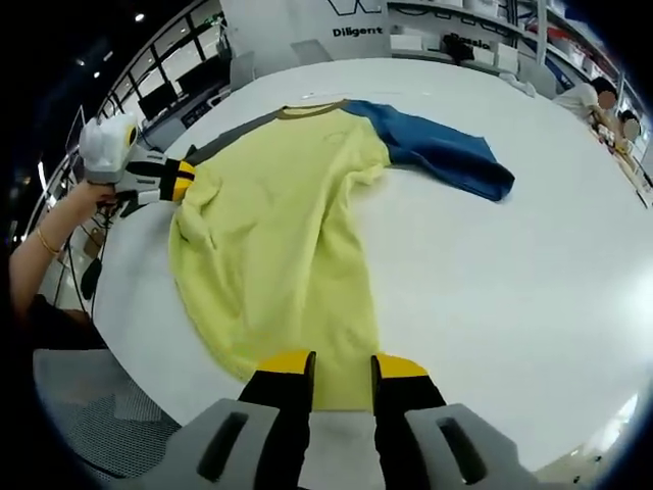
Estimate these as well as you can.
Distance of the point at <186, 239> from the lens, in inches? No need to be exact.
approx. 8 in
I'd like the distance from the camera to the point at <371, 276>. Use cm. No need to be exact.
approx. 15 cm
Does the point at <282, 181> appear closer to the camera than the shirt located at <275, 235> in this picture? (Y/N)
N
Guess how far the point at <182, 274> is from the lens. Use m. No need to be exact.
approx. 0.18 m
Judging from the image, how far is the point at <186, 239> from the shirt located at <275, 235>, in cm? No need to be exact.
approx. 11 cm
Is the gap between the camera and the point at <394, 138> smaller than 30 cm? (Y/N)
Y
